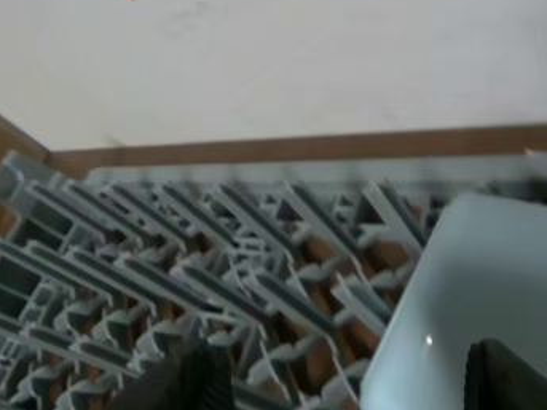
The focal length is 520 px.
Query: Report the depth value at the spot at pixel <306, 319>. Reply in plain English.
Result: Estimated at 31 cm.
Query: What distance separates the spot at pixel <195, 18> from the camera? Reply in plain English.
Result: I'd say 36 cm.
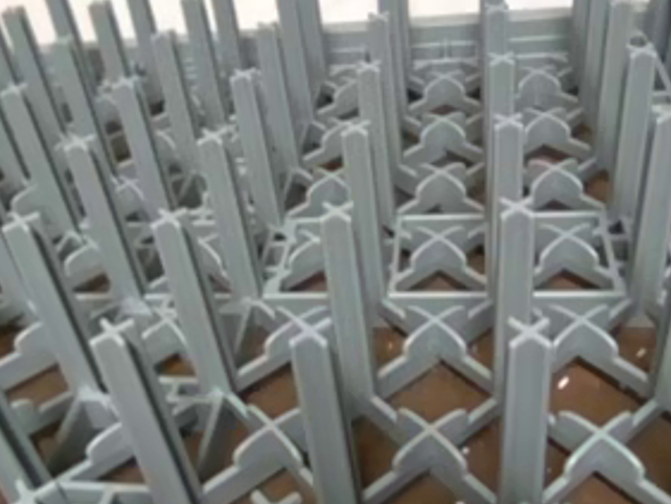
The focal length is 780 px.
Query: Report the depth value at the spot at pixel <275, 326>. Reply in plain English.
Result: Estimated at 31 cm.
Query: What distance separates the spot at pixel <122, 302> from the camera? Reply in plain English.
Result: I'd say 33 cm.
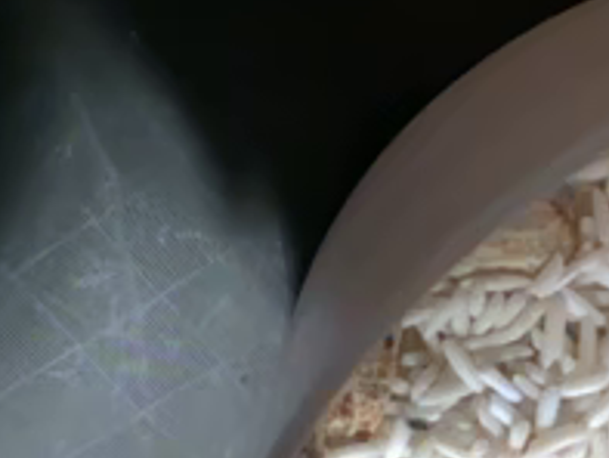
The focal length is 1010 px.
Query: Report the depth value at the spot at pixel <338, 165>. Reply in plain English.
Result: Estimated at 11 cm.
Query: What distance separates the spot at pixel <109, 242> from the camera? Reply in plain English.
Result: I'd say 12 cm.
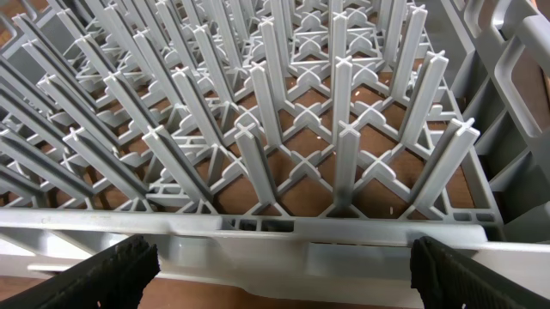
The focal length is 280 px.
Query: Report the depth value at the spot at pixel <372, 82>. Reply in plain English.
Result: Estimated at 26 cm.
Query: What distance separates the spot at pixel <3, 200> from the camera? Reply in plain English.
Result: I'd say 26 cm.
